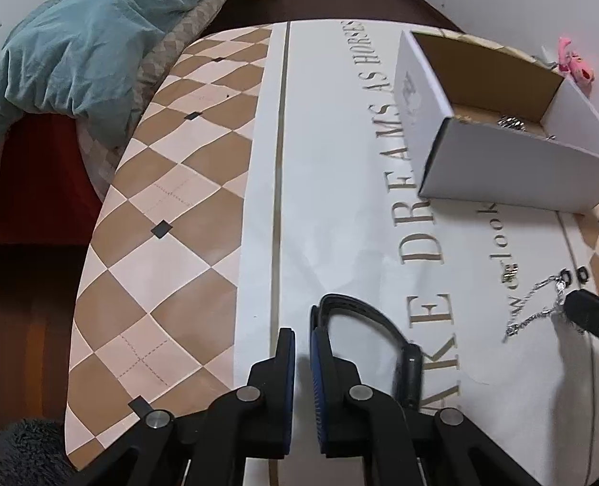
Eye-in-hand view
farther from camera: point (460, 193) or point (195, 166)? Return JSON.
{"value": "point (195, 166)"}

Where along the depth axis is point (417, 110), counting from the camera, in cm? Return JSON.
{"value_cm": 16.6}

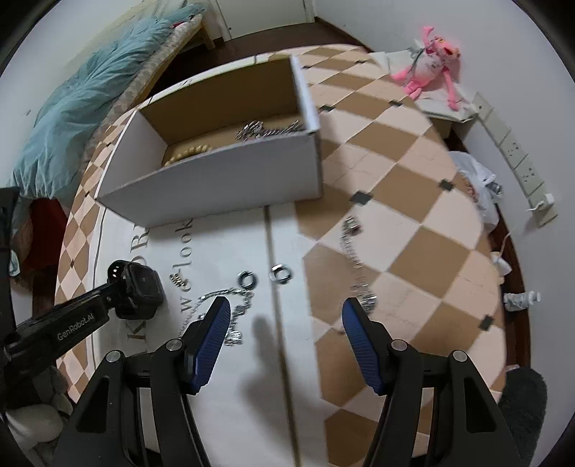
farther from camera: point (327, 221) or point (340, 71)? Return JSON.
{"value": "point (340, 71)"}

Where along the depth axis is point (423, 379), counting from the camera, in cm? Return JSON.
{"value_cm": 6.1}

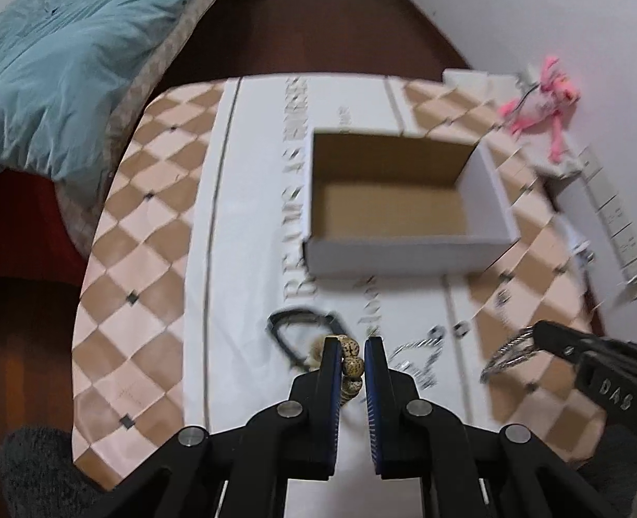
farther from camera: point (420, 365) or point (564, 180)? Return JSON.
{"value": "point (564, 180)"}

Where along the depth axis is point (572, 187), counting from the camera, in cm? Return JSON.
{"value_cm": 71.7}

